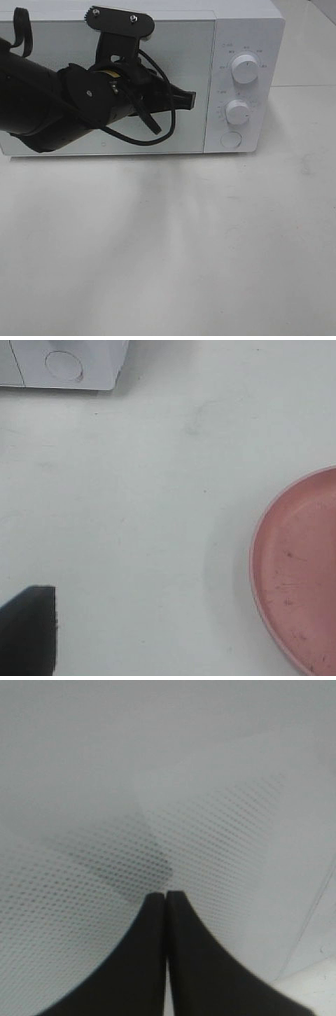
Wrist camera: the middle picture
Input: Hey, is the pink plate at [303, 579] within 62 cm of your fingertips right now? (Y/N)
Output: Y
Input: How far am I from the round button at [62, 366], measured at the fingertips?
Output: 42.7 cm
